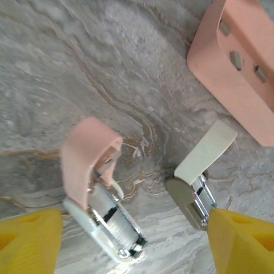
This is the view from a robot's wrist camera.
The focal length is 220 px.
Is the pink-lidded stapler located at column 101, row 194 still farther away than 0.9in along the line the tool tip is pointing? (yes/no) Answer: yes
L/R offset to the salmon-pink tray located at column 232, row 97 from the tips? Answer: Should be 4.0in to the right.
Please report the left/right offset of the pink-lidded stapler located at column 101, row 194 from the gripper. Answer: From here, 0.8in to the left.
